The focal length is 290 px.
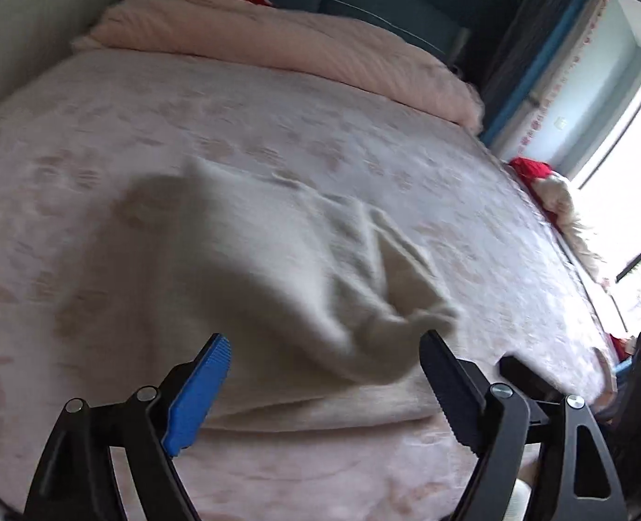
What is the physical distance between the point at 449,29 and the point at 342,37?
1083mm

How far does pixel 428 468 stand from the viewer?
0.206 meters

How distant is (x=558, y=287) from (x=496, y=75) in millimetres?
1593

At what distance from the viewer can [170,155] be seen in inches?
12.99

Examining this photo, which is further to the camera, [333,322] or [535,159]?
[535,159]

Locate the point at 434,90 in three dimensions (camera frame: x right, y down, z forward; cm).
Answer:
(50.2, -74.4, 102.2)

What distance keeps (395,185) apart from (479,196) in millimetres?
349

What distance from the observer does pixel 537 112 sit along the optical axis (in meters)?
1.225

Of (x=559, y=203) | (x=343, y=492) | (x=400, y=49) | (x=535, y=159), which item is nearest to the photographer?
(x=343, y=492)

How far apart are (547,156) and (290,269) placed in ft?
7.545

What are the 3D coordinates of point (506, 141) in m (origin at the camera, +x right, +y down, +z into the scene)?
(1.235, -0.789, 1.487)

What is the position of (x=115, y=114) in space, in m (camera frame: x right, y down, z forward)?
(-0.350, -0.247, 0.344)

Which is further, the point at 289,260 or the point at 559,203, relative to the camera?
the point at 559,203

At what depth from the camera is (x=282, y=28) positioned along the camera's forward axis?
0.656 m

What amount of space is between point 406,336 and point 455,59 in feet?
6.688

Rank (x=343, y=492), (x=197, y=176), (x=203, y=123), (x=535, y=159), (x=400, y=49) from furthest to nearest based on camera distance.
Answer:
(x=535, y=159)
(x=400, y=49)
(x=203, y=123)
(x=197, y=176)
(x=343, y=492)

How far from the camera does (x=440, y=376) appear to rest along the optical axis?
8.9cm

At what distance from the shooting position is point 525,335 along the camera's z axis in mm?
388

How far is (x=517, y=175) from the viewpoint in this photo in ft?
4.730

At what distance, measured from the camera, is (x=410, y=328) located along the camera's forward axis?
19.1 centimetres

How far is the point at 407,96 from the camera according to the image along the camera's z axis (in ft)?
3.187

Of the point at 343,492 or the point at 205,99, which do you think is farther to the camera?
the point at 205,99

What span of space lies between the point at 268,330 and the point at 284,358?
0.074 ft
